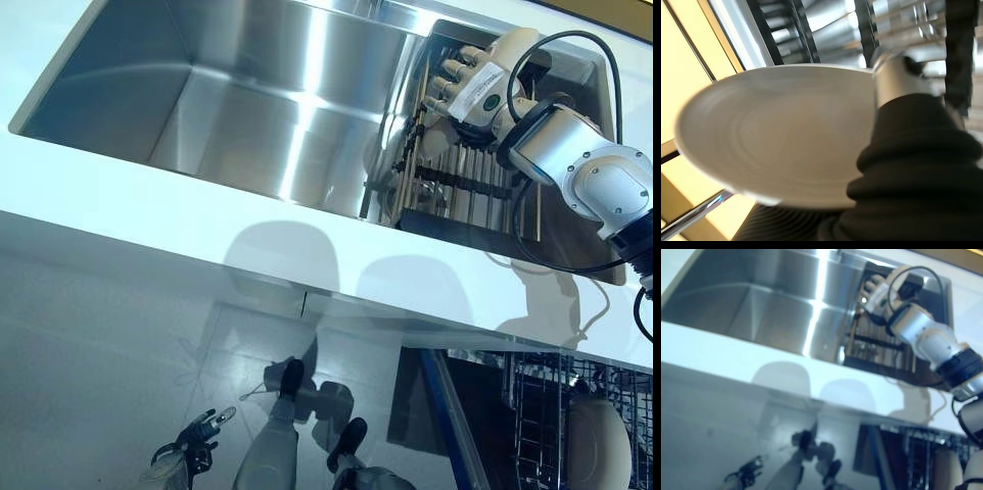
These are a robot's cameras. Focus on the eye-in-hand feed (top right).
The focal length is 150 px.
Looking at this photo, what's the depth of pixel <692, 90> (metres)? about 0.291 meters
